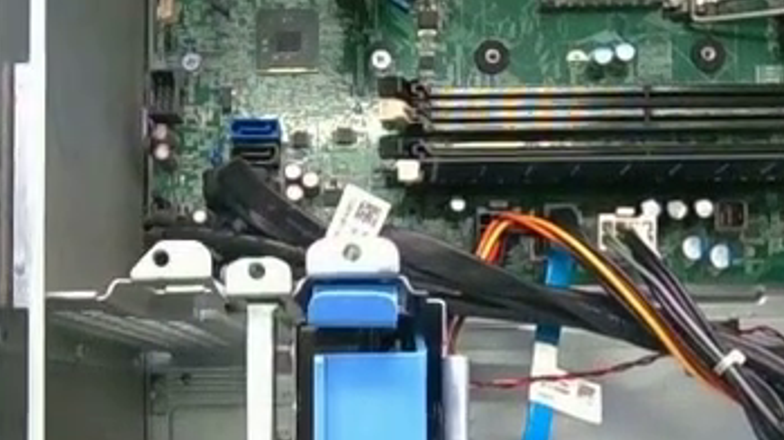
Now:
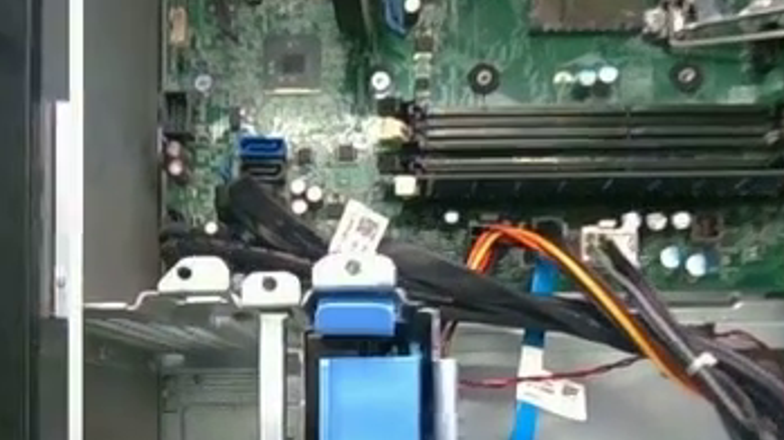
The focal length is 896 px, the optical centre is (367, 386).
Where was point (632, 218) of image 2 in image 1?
[651, 206]
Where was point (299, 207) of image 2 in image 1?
[294, 193]
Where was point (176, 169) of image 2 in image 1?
[162, 154]
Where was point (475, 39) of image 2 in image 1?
[482, 15]
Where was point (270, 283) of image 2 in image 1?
[258, 271]
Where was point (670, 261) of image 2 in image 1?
[692, 252]
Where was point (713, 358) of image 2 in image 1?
[742, 355]
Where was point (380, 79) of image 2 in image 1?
[381, 58]
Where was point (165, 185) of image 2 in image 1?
[151, 171]
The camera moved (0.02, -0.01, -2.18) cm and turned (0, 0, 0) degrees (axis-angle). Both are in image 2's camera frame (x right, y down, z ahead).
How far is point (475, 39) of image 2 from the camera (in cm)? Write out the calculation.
Match in image 1: (482, 15)
Lens distortion: small
Corrected for the turn = (482, 15) rotated by (0, 0, 0) degrees = (482, 15)
Shift in y = 15 - 39 = -24 px
Pixels from centre = 15 - 386 = -371 px
Depth = (focal length · move down - pixels from centre · move ahead) / shift = (896 · (-0.01) - (-371) · (-2.18)) / (-24) = (-8.96 - 808.78) / (-24) = -817.74 / (-24) = 34.1 cm
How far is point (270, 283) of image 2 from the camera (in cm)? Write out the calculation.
Match in image 1: (258, 271)
Lens distortion: small
Corrected for the turn = (258, 271) rotated by (0, 0, 0) degrees = (258, 271)
Shift in x = 258 - 270 = -12 px
Pixels from centre = 258 - 367 = -109 px
Depth = (focal length · move right - pixels from centre · move ahead) / shift = (896 · 0.02 - (-109) · (-2.18)) / (-12) = (17.92 - 237.62) / (-12) = -219.7 / (-12) = 18.3 cm
